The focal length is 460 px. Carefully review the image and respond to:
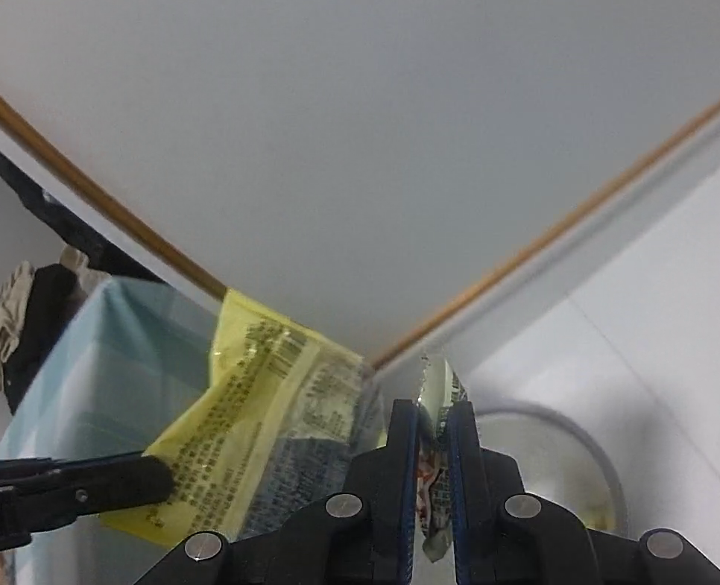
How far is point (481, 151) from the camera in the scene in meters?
0.409

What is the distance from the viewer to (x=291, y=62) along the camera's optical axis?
0.312 meters

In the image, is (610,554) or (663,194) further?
(663,194)

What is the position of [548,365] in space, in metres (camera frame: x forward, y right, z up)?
(0.555, 0.243, -0.096)

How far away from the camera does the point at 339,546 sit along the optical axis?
73 mm

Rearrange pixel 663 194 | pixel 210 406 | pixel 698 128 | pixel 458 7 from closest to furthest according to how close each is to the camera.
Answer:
pixel 210 406 < pixel 458 7 < pixel 698 128 < pixel 663 194

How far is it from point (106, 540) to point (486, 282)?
46.1 cm

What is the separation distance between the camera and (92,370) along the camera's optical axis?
1.085 feet

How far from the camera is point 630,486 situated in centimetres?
41.3

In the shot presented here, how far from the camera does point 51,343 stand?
47.30 inches

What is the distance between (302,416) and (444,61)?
0.978 feet

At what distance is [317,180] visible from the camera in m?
0.385

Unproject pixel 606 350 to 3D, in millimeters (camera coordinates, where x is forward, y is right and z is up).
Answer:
(513, 306, -74)

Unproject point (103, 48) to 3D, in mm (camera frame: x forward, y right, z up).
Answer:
(260, -193, 172)

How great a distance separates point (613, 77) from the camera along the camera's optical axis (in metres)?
0.382

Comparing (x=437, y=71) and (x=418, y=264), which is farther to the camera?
(x=418, y=264)

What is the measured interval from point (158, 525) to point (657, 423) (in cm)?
50.3

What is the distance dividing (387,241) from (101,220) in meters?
0.269

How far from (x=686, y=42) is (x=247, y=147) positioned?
0.483 meters

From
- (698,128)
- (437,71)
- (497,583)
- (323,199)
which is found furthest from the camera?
(698,128)

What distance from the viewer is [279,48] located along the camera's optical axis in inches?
11.90

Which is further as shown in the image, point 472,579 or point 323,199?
point 323,199

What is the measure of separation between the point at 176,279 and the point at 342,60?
23.6 cm
